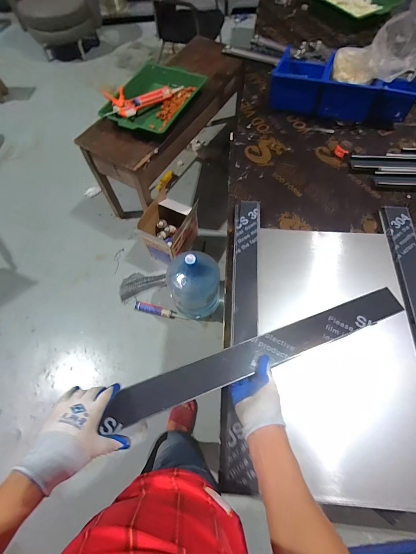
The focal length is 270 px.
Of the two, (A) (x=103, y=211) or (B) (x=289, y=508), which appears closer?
(B) (x=289, y=508)

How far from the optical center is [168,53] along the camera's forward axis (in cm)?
207.0

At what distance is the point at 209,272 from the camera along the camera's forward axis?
49.65 inches

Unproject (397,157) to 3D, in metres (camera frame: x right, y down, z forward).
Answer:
(0.701, -0.442, 0.998)

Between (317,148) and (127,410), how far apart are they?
1.07 metres

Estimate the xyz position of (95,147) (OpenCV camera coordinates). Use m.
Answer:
(-0.525, -0.607, 1.265)

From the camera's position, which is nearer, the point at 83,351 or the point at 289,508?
the point at 289,508

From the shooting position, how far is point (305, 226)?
908 mm

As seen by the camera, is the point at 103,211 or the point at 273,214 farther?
the point at 103,211

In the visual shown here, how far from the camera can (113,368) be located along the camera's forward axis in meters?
1.44

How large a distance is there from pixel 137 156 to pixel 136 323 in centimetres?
87.1

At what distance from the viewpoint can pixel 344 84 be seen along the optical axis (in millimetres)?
1024

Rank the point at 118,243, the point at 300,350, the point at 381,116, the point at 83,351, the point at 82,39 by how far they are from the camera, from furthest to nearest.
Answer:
the point at 82,39
the point at 118,243
the point at 83,351
the point at 381,116
the point at 300,350

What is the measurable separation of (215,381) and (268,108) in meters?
1.16

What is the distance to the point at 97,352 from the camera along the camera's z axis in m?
1.47

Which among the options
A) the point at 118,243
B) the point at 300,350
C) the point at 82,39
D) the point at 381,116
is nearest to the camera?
the point at 300,350

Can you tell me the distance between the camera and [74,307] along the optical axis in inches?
61.23

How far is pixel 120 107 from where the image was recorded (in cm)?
121.6

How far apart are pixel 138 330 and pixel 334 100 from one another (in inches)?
55.45

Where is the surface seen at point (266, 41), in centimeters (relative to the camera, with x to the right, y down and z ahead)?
(27.7, -112.2, 128.7)

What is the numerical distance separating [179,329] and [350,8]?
1.89 meters

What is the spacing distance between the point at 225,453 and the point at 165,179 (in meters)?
1.64

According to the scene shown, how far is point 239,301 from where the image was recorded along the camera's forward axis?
2.519 feet
